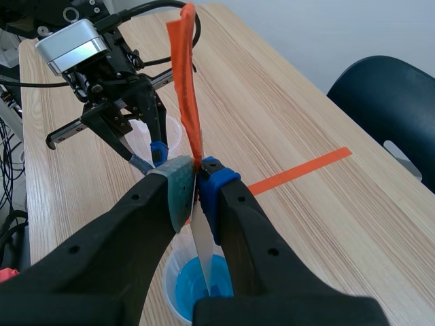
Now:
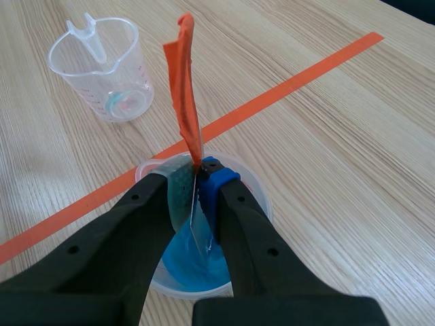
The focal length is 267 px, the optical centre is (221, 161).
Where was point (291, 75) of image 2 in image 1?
[281, 170]
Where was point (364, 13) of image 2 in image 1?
[342, 129]
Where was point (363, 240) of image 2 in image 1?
hidden
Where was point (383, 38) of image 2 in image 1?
[351, 153]
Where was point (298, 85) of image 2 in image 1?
[286, 179]
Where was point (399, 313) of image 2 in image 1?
out of view
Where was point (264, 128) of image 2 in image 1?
hidden
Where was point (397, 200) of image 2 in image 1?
[338, 280]
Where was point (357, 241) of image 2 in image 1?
hidden
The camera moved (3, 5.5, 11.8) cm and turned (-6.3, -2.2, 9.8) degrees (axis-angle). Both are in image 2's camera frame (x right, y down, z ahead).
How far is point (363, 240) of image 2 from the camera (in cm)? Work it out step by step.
Match in image 1: hidden, so can't triangulate
Depth by eye: about 22.5 cm
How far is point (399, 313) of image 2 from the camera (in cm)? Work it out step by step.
Match in image 1: out of view, so can't triangulate
Depth by eye: about 19.6 cm
